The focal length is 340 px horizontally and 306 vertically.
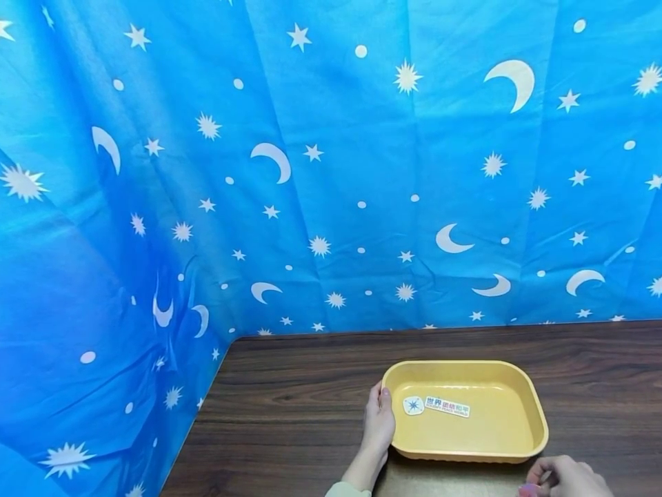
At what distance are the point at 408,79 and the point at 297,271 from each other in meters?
0.422

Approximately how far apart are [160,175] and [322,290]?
365mm

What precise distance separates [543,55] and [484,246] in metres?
0.320

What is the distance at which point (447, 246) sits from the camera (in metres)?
0.592

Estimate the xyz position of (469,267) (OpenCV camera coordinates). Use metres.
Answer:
(0.257, 0.039, 0.611)

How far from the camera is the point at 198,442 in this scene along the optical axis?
0.631 meters

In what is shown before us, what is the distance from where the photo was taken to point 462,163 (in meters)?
0.493

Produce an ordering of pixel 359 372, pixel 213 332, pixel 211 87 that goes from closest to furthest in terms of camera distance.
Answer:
pixel 211 87
pixel 359 372
pixel 213 332

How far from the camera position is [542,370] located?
59.6 cm

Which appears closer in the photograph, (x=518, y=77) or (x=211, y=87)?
(x=518, y=77)

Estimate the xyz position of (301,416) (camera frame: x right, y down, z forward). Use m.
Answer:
(-0.053, 0.340, 0.629)

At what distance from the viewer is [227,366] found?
794 mm

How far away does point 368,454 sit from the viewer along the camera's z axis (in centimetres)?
46.3

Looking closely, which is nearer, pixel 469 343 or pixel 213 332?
pixel 469 343

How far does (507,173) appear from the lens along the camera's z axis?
1.644 feet

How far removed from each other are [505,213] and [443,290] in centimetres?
21.1

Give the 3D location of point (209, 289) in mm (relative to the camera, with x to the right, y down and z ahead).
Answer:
(-245, 92, 713)

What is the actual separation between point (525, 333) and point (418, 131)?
52.1cm

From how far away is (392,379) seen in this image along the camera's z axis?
0.589 meters

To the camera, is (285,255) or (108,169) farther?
(285,255)

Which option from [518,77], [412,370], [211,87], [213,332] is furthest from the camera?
[213,332]

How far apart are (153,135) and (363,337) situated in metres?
0.575

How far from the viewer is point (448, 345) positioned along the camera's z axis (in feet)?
2.276
